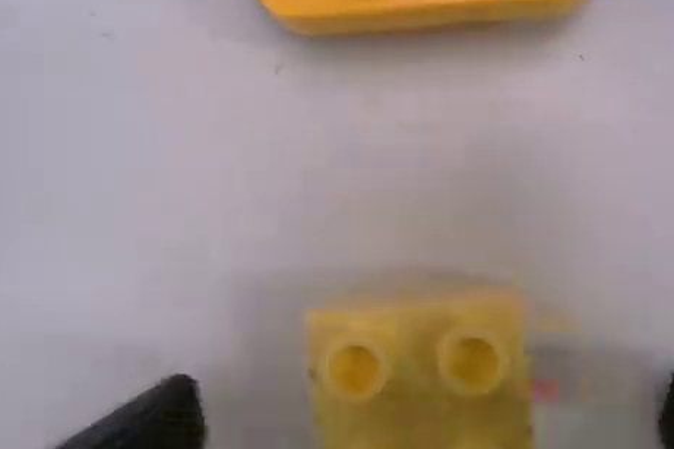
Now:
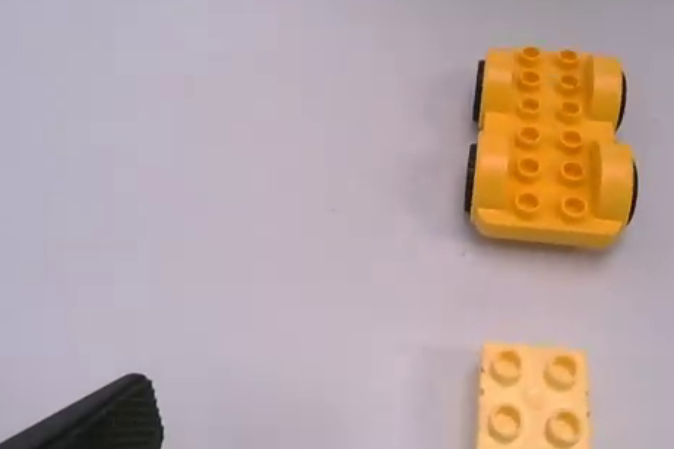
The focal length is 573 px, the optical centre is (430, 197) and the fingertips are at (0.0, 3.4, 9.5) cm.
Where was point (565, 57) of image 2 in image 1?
out of view
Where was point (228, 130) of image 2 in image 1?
out of view
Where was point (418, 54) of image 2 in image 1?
out of view
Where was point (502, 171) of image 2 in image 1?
out of view
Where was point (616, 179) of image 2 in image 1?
out of view
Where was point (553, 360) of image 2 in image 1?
[445, 353]
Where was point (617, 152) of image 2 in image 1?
out of view
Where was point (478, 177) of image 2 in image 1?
out of view
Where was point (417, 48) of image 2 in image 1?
out of view
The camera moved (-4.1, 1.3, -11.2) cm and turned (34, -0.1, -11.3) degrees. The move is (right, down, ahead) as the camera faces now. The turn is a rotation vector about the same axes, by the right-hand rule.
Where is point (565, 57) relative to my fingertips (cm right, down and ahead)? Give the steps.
Same point in image 1: out of view, so can't triangulate
Depth by eye ~ 24.6 cm
Right of the camera = (x - centre x) * depth / focal length = (565 - 430) * 24.6 / 573 = 5.8 cm
Down from the camera = (y - centre y) * depth / focal length = (57 - 197) * 24.6 / 573 = -6.0 cm
From the fingertips = (right, down, depth) - fingertips = (5.8, -6.0, 24.6) - (0.0, 3.4, 9.5) = (5.8, -9.4, 15.1) cm
Between the fingers? no
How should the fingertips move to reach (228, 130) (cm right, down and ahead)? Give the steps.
Same point in image 1: out of view, so can't triangulate
Depth by eye ~ 25.2 cm
Right of the camera = (x - centre x) * depth / focal length = (228 - 430) * 25.2 / 573 = -8.9 cm
Down from the camera = (y - centre y) * depth / focal length = (130 - 197) * 25.2 / 573 = -2.9 cm
From the fingertips = (right, down, depth) - fingertips = (-8.9, -2.9, 25.2) - (0.0, 3.4, 9.5) = (-8.9, -6.3, 15.7) cm
Between the fingers? no
